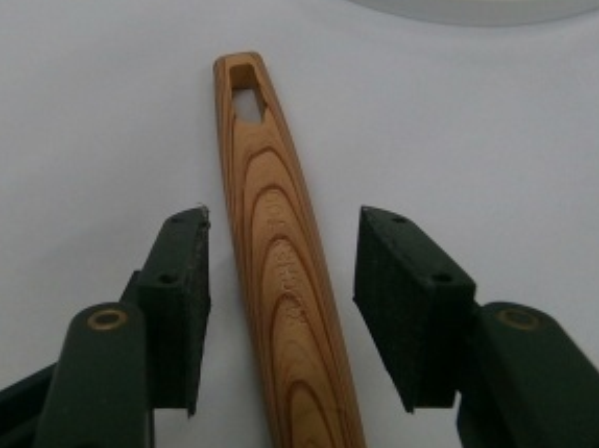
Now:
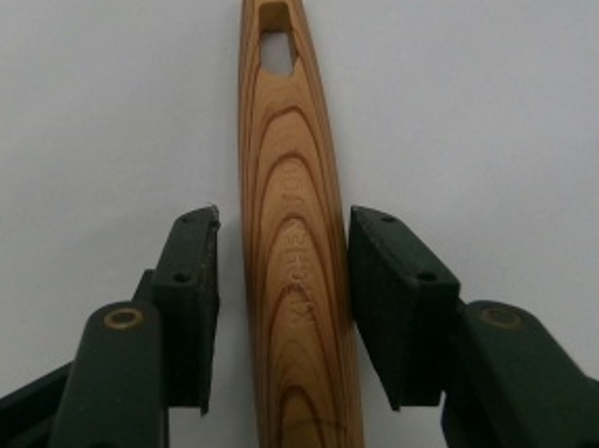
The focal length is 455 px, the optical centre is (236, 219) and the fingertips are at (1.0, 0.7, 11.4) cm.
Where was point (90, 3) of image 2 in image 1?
[76, 66]
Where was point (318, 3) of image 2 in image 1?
[280, 70]
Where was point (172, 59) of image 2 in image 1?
[150, 115]
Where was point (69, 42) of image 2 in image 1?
[55, 100]
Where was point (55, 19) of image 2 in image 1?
[42, 80]
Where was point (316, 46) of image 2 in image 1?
[280, 100]
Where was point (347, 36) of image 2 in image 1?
[306, 99]
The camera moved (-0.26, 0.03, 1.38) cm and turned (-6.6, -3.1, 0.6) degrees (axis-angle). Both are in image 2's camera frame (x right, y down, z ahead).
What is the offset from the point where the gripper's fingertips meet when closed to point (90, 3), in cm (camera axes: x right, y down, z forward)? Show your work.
Same point in image 1: (76, 66)
Lens distortion: small
With the camera's turn undone = (76, 66) rotated by (6.6, 3.1, -0.6) degrees = (95, 10)
Shift in y = 10 − 3 = 7 px, too small to triangulate
Estimated depth ≈ 12.9 cm
Right of the camera = (x − centre x) × depth / focal length = (90 − 236) × 12.9 / 455 = -4.1 cm
Down from the camera = (y − centre y) × depth / focal length = (3 − 219) × 12.9 / 455 = -6.1 cm
Offset = (right, down, depth) − fingertips = (-4.1, -6.1, 12.9) − (1.0, 0.7, 11.4) = (-5.1, -6.8, 1.5) cm
If I closed now, would that point be between the fingertips? no
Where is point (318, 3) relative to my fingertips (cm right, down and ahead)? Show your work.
Same point in image 1: (280, 70)
Lens distortion: too large to triangulate
Estimated depth ≈ 12.5 cm
Right of the camera = (x − centre x) × depth / focal length = (318 − 236) × 12.5 / 455 = 2.3 cm
Down from the camera = (y − centre y) × depth / focal length = (3 − 219) × 12.5 / 455 = -5.9 cm
Offset = (right, down, depth) − fingertips = (2.3, -5.9, 12.5) − (1.0, 0.7, 11.4) = (1.3, -6.6, 1.1) cm
If I closed now, would that point be between the fingertips? no
